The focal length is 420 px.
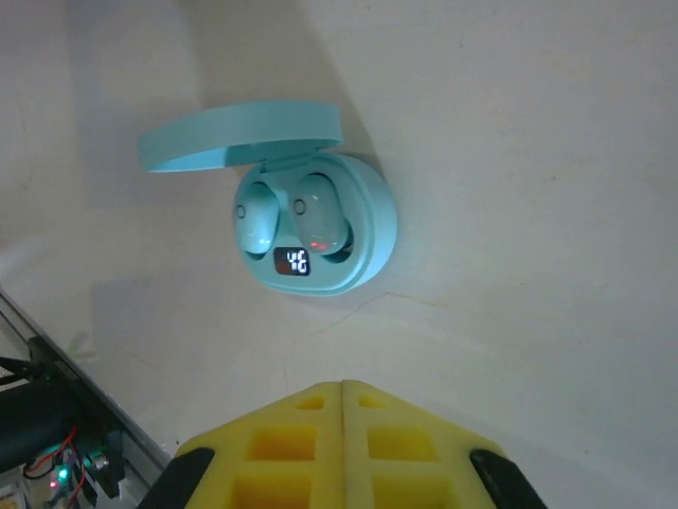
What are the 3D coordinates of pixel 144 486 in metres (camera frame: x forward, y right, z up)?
(0.295, -0.138, -0.166)

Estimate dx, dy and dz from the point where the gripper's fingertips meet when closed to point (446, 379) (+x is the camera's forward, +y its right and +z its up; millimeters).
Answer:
(22, 29, -1)

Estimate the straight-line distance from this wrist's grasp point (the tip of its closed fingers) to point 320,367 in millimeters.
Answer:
56

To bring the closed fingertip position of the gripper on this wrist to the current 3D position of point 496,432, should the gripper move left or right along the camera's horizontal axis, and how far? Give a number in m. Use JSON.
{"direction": "right", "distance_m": 0.040}

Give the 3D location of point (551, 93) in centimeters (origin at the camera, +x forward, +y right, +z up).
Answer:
(8.7, 4.5, 3.4)

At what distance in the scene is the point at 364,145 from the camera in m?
0.121

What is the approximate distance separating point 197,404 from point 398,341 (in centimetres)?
14.0

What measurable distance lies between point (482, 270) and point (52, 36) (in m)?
0.316

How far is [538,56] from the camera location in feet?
0.289

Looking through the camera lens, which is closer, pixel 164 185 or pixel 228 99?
pixel 228 99

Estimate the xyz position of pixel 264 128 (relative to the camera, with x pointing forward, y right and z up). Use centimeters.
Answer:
(9.4, -1.6, 2.8)

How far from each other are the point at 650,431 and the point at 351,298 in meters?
0.081

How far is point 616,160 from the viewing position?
0.082 m

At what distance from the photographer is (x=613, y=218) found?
0.084 m

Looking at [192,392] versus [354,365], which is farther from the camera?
[192,392]

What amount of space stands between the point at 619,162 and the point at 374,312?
0.074 metres

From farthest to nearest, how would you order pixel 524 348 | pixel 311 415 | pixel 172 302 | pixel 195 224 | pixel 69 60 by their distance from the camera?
pixel 69 60, pixel 172 302, pixel 195 224, pixel 524 348, pixel 311 415

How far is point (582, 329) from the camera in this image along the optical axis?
3.57 inches

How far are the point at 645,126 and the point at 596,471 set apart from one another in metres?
0.075

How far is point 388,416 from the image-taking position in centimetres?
7.4

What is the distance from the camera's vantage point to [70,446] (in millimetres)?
355

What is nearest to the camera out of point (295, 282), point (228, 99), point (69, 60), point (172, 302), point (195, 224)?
point (295, 282)

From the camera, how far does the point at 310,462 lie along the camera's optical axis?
60mm

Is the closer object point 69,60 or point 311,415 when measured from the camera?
point 311,415

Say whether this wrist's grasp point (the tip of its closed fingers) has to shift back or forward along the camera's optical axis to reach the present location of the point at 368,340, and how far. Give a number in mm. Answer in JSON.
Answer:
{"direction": "forward", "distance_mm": 38}

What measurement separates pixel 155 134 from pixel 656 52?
0.106 metres

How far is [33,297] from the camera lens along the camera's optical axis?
1.370 feet
